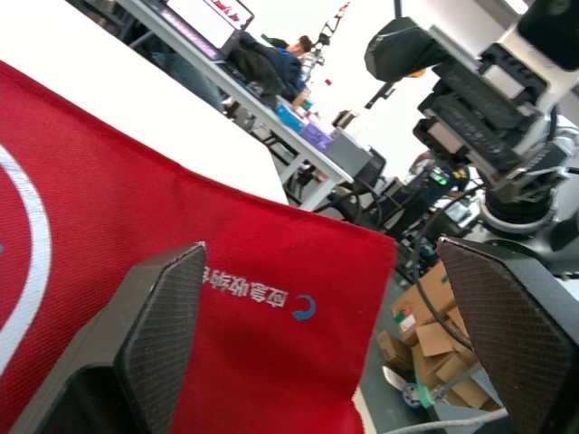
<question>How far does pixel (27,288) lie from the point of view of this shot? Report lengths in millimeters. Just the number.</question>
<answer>83</answer>
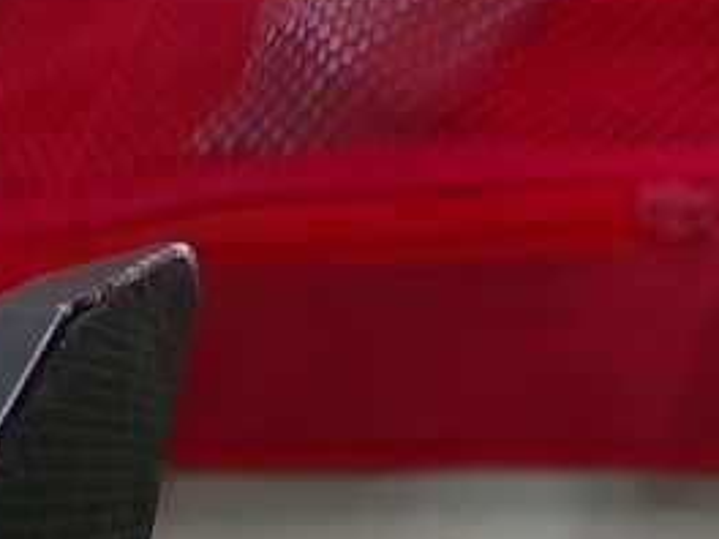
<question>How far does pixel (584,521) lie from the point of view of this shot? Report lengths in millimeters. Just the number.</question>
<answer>141</answer>
